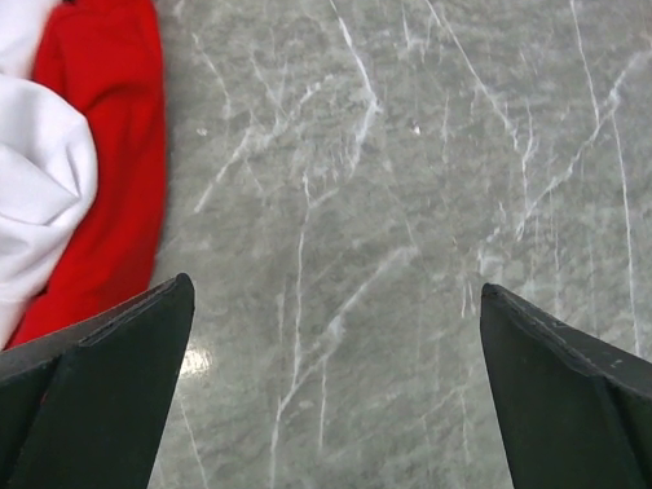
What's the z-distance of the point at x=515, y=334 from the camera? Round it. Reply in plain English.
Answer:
The estimated depth of the point at x=515, y=334 from the camera is 11 cm.
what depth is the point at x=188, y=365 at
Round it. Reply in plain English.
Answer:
The z-distance from the camera to the point at x=188, y=365 is 34 cm.
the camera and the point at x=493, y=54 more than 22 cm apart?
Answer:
Yes
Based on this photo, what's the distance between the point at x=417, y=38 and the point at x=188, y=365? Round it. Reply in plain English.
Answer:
As the crow flies, the point at x=417, y=38 to the point at x=188, y=365 is 35 cm.
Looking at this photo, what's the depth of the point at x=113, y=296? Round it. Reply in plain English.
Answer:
Relative to the camera, the point at x=113, y=296 sits at a depth of 28 cm.
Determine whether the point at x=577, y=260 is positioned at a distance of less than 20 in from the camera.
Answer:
Yes
